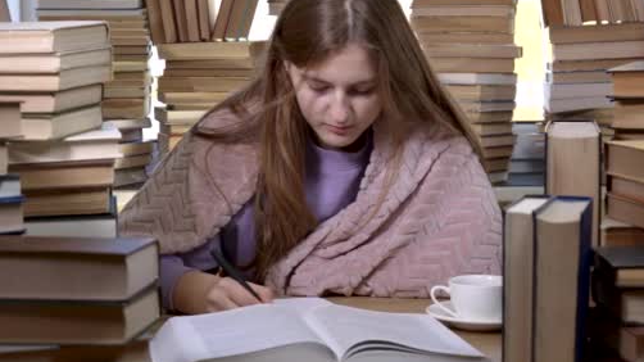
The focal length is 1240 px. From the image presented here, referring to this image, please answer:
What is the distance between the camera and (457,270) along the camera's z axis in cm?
222

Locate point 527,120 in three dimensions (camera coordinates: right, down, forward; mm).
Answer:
(685, -203, 4120)

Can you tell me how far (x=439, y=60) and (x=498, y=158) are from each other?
356 millimetres

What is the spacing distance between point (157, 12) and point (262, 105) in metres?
1.38

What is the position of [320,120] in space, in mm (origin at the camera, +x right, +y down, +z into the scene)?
(-3, -109, 2224)

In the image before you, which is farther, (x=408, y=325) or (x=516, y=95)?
(x=516, y=95)

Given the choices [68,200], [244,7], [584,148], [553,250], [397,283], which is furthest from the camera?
[244,7]

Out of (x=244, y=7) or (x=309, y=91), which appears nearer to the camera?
(x=309, y=91)

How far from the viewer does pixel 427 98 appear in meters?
2.40

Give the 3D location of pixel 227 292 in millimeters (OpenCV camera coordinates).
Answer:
(-145, 170, 1908)

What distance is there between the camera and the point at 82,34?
6.50 feet

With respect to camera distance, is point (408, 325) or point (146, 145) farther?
point (146, 145)

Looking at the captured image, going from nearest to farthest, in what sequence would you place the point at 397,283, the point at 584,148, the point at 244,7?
1. the point at 584,148
2. the point at 397,283
3. the point at 244,7

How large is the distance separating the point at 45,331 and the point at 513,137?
288 cm

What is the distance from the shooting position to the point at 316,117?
2.23m

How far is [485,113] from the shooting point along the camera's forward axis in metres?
3.65

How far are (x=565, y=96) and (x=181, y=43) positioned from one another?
3.72 ft

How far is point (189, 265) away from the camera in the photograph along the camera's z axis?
2298mm

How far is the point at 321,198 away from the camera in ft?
7.81

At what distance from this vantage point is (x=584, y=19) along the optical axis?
3.56m

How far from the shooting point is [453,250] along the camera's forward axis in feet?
7.36

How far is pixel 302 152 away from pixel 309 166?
68mm

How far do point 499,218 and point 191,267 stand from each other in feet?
1.88
